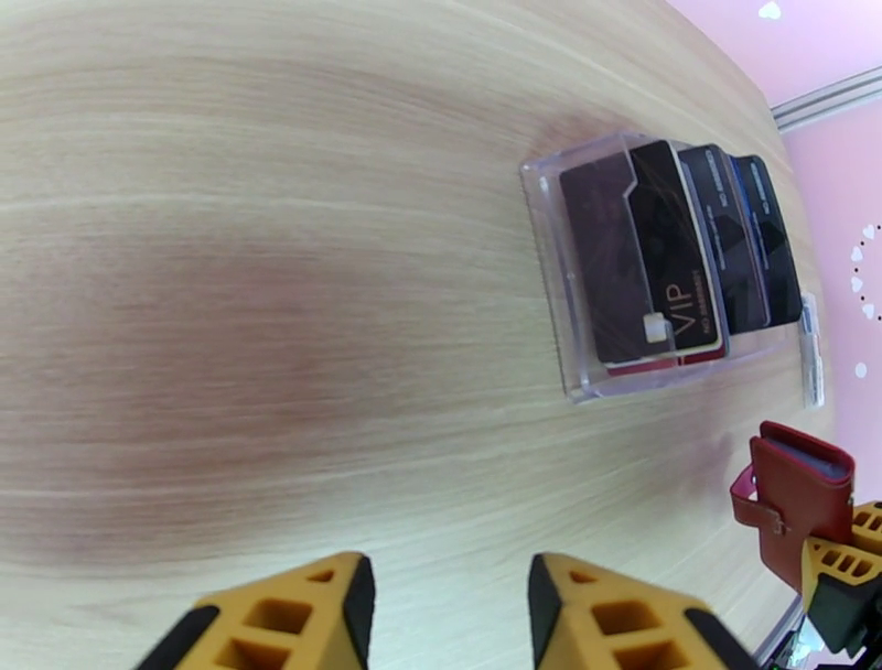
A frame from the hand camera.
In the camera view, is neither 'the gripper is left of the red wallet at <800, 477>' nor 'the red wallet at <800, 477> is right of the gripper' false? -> Yes.
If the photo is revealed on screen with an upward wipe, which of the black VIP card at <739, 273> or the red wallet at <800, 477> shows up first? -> The red wallet.
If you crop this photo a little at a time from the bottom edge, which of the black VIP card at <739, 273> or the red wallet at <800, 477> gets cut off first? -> The red wallet.
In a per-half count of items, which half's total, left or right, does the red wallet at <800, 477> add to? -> Right.
